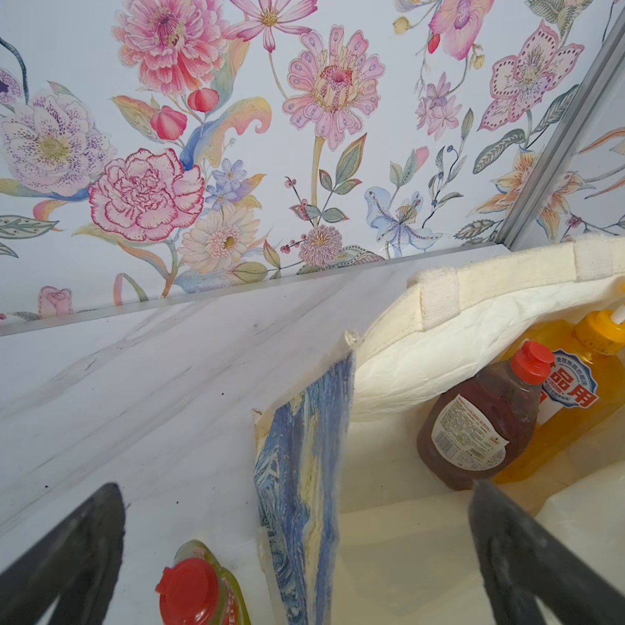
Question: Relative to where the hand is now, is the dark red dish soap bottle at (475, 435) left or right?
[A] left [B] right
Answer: [B]

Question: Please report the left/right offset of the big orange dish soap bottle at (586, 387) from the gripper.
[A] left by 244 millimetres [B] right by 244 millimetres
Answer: [B]

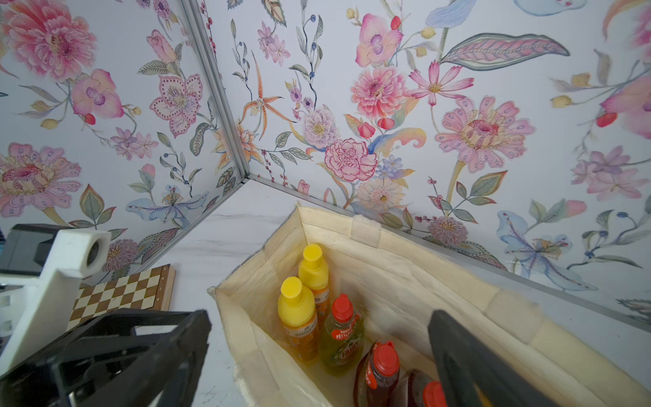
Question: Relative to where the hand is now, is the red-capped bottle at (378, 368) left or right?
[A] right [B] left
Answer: [A]

